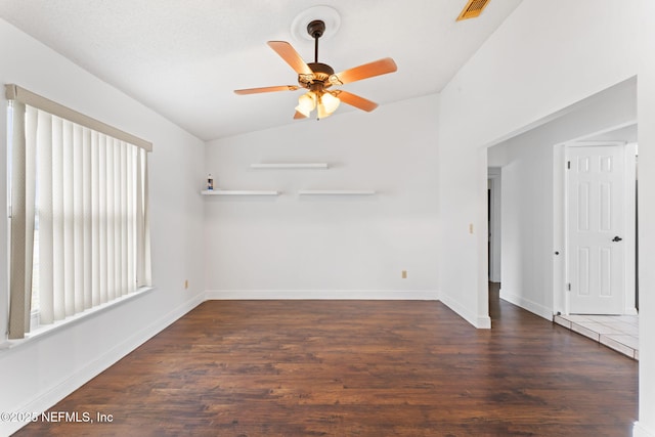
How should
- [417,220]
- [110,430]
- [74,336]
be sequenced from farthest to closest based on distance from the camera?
[417,220], [74,336], [110,430]

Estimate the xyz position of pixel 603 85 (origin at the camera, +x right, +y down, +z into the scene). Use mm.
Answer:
(1643, -792, 1798)

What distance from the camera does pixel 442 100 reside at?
4391 mm

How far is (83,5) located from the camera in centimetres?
170

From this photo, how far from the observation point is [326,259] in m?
4.66

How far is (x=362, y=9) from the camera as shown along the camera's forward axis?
224 centimetres

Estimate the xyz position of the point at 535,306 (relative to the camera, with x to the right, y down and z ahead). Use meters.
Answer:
(2.67, 1.13, 3.87)

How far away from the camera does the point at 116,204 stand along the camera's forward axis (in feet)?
8.68

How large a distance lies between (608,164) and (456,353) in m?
2.91

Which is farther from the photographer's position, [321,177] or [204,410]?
[321,177]

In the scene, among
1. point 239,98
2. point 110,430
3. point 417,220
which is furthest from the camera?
point 417,220

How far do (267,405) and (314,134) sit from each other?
144 inches

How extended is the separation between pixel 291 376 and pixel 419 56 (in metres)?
3.33

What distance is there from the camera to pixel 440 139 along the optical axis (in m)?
4.51

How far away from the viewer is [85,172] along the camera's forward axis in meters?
2.29

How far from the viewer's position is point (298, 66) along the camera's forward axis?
2.03m

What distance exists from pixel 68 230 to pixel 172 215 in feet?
5.02

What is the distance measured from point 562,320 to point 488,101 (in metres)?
2.60

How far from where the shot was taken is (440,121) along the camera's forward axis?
4488 millimetres

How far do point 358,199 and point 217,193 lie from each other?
211cm

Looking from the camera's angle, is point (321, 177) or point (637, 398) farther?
point (321, 177)

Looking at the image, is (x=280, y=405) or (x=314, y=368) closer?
(x=280, y=405)

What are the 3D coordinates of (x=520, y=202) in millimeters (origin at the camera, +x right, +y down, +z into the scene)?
(2714, -230, 4246)
